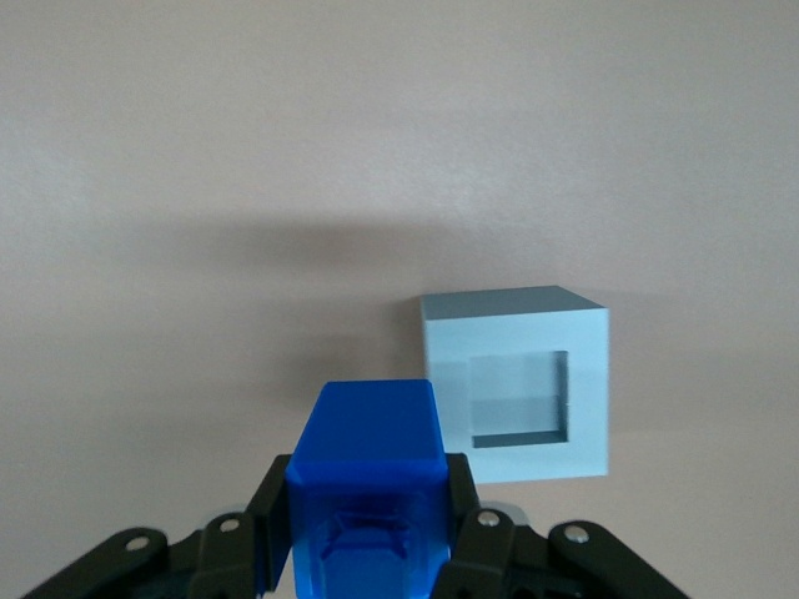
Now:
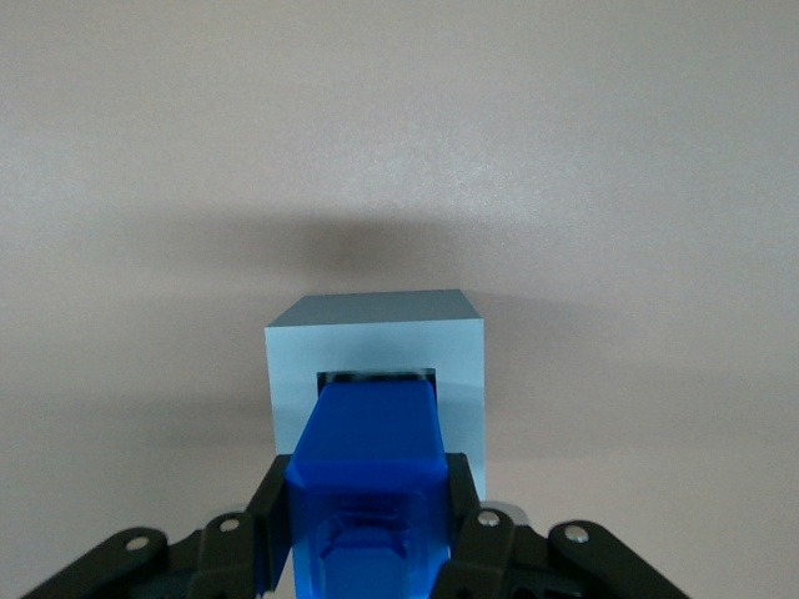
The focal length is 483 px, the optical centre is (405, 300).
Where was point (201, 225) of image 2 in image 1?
[332, 235]
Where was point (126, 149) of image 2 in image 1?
[267, 171]
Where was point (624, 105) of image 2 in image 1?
[699, 122]
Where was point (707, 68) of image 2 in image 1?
[771, 87]
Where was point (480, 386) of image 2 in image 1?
[604, 365]
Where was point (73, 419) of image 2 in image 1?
[216, 410]
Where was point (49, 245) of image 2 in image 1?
[198, 256]
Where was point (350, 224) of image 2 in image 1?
[462, 231]
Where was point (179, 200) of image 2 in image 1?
[313, 214]
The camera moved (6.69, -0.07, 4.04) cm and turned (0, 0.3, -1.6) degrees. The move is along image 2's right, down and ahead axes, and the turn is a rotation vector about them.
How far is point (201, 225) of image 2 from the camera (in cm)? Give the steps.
In image 1: (332, 235)
Lens distortion: small
With the camera's turn undone = (332, 235) rotated by (0, -0.3, 1.6) degrees = (331, 233)
Disparity in x = 331 - 201 = 130 px
Pixels from centre = 331 - 405 = -74 px
Depth = (focal length × move right - pixels from centre × move ahead) / disparity = (483 × 6.69 - (-74) × 4.04) / 130 = (3231.27 - (-298.96)) / 130 = 3530.23 / 130 = 27.2 cm
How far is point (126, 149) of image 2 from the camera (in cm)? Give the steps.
In image 1: (267, 171)
Lens distortion: small
With the camera's turn undone = (267, 171) rotated by (0, -0.3, 1.6) degrees = (268, 167)
Disparity in x = 268 - 126 = 142 px
Pixels from centre = 268 - 405 = -137 px
Depth = (focal length × move right - pixels from centre × move ahead) / disparity = (483 × 6.69 - (-137) × 4.04) / 142 = (3231.27 - (-553.48)) / 142 = 3784.75 / 142 = 26.7 cm
